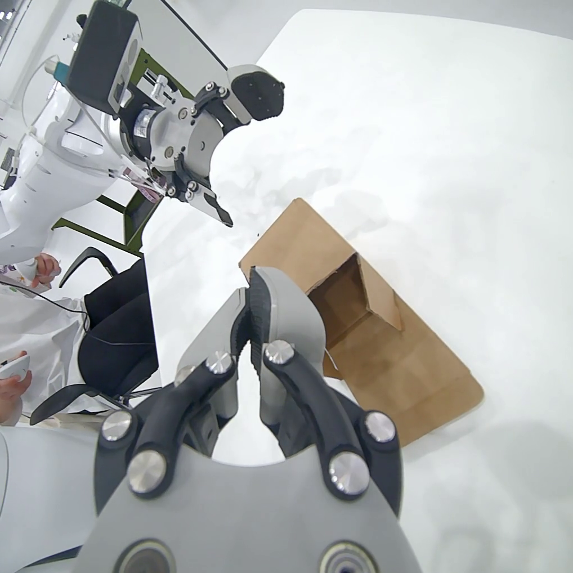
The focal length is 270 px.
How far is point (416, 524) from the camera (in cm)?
16.3
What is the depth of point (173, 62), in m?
1.152
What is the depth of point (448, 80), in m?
0.249
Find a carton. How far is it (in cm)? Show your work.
Location: (395, 366)
Edges: (265, 232), (445, 423)
Apparent span = sqrt((445 - 265)^2 + (423 - 232)^2) = 262 px
Physical span: about 19.6 cm
Distance from the camera = focal length * physical span / apparent span = 270 * 19.6 / 262 = 20.2 cm
